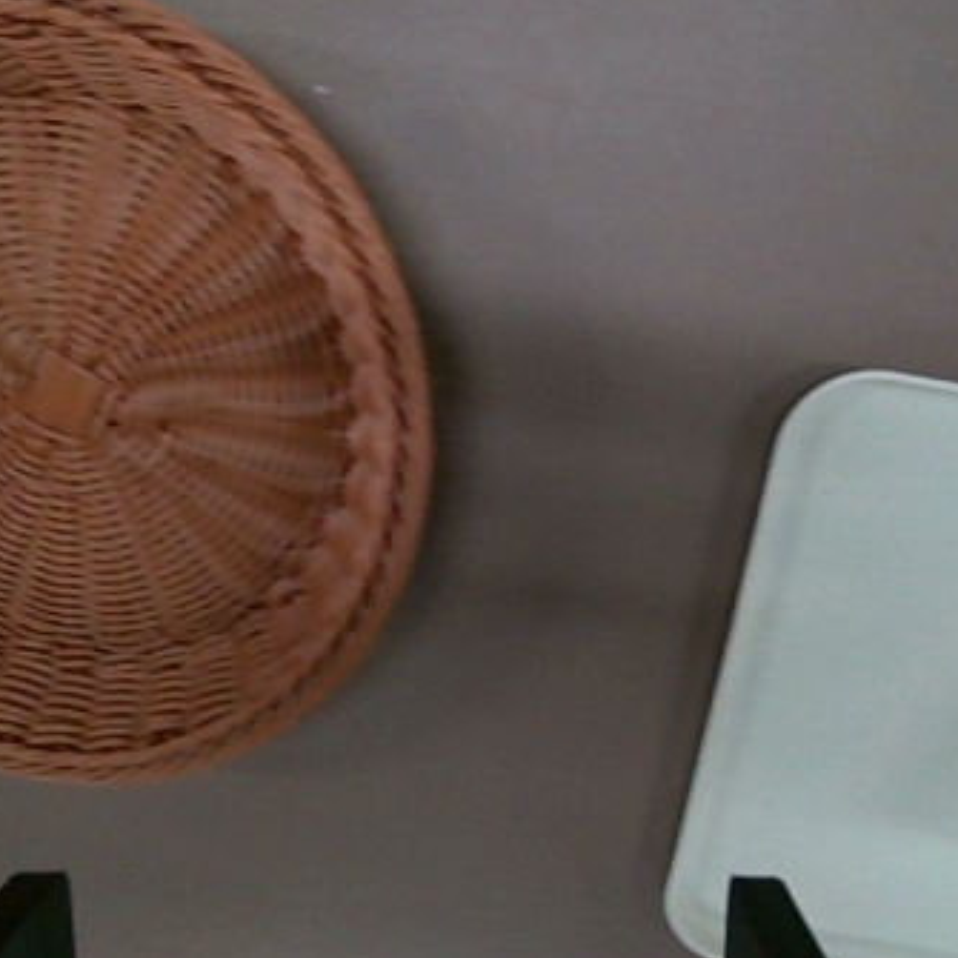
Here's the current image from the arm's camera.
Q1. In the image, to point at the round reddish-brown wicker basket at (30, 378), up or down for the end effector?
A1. up

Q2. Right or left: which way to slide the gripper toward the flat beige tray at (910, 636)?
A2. right

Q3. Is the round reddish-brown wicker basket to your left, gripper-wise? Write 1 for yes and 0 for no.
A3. 1

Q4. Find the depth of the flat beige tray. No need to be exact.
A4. roughly 44 cm

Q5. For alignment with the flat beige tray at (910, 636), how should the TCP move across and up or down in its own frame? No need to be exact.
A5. right by 18 cm / down by 3 cm

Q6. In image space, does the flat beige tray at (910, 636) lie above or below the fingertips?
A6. above

